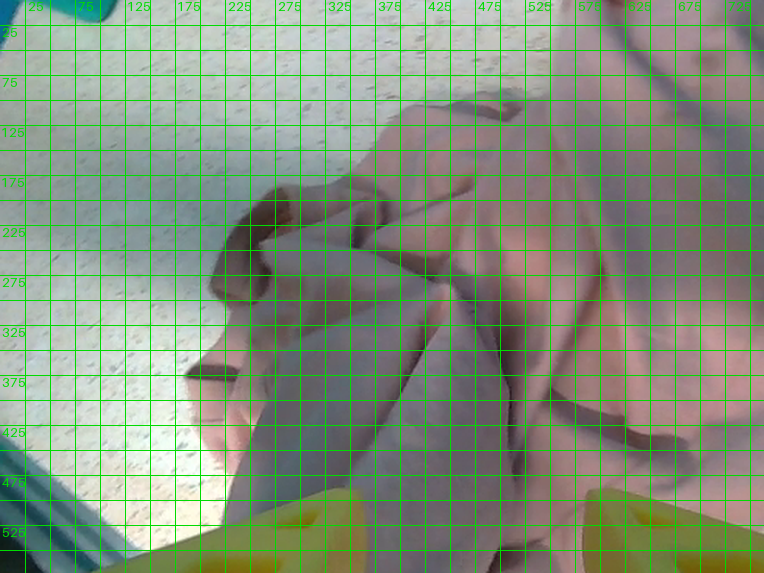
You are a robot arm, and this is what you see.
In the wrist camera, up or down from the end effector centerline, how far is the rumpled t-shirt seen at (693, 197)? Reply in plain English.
Go 0.4 cm up.
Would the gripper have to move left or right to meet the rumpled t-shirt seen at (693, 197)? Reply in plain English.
Right!
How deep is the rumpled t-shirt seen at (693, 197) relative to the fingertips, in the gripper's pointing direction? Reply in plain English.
Estimated 15.4 cm.
